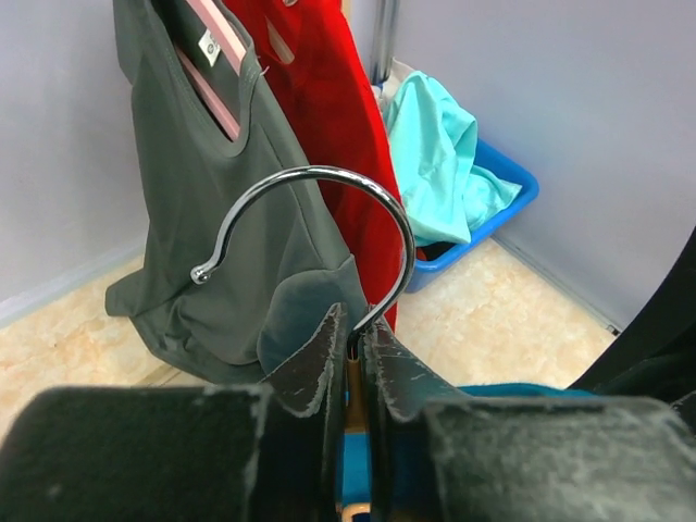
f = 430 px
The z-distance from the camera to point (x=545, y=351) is 68.2 cm.
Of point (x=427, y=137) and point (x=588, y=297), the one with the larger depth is point (x=588, y=297).
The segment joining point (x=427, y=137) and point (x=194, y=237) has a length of 36.8 cm.
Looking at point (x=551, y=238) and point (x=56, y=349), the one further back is point (x=551, y=238).
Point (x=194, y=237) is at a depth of 60.9 cm.
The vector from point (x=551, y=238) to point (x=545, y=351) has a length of 21.1 cm.
